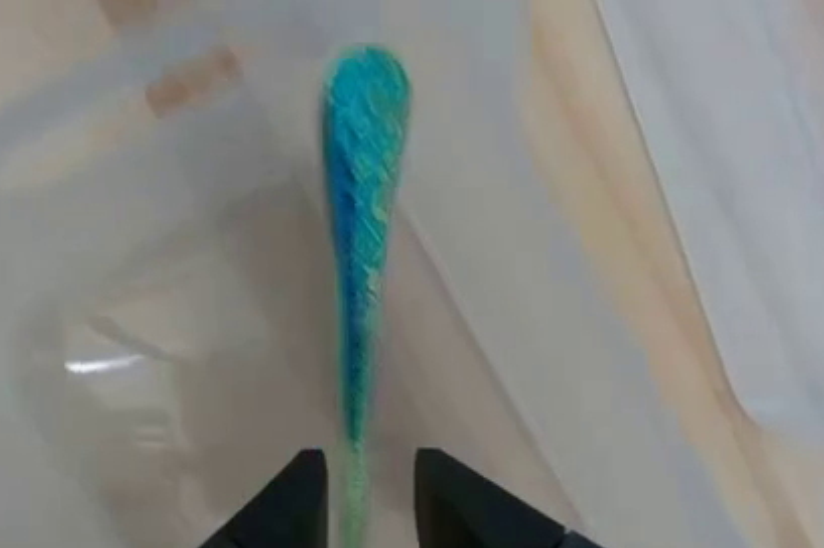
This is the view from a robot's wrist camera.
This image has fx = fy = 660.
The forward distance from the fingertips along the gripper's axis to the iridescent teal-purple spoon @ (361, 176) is 2.2 inches.
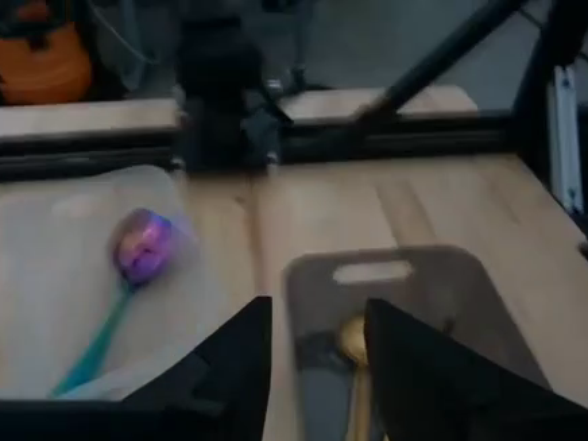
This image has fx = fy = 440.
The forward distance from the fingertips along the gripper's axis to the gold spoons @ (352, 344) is 7.6 inches.
